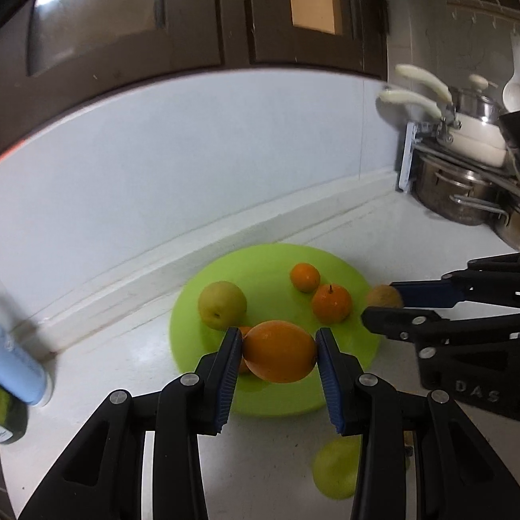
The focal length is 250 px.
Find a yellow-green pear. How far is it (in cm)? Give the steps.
Position in the image: (222, 304)
Opposite edges: (197, 306), (247, 306)
Size in pixels = 247 - 197 = 50 px
True size ≈ 4.9 cm
Distance from the camera = focal length * true size / size in pixels = 250 * 4.9 / 50 = 24.5 cm
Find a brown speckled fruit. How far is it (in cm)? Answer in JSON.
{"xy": [383, 296], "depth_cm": 15.9}
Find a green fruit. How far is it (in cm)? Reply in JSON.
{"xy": [335, 468], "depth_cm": 11.6}
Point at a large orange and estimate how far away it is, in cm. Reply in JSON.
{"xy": [279, 351], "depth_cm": 9.9}
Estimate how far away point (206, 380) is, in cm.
7.5
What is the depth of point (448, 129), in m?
0.337
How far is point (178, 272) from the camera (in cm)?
29.8
